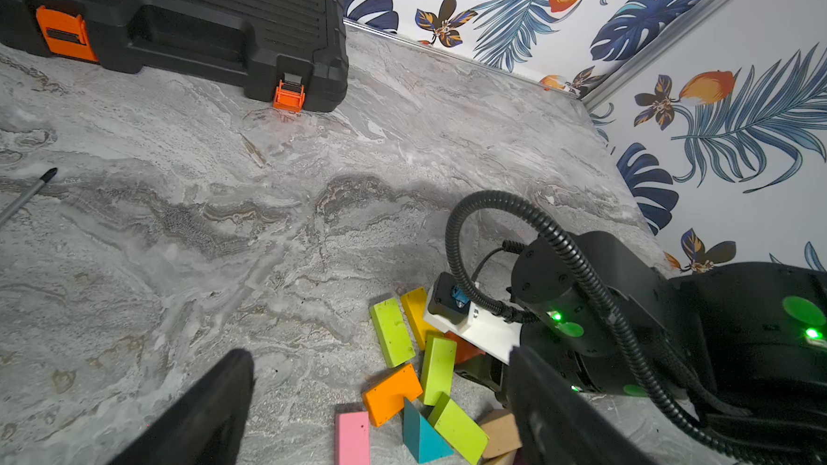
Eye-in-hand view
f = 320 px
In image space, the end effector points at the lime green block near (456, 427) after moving down.
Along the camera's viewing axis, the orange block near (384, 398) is 30.9 centimetres out.
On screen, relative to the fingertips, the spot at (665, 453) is lower.
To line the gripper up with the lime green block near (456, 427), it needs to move 7.5 centimetres right.
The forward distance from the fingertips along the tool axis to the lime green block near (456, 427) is 12.0 centimetres.
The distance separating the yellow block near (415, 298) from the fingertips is 29.1 centimetres.
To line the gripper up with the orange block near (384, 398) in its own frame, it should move 0.2 centimetres right and 22.4 centimetres down.
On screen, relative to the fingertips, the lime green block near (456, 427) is lower.
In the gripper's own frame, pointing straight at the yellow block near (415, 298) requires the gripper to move down.
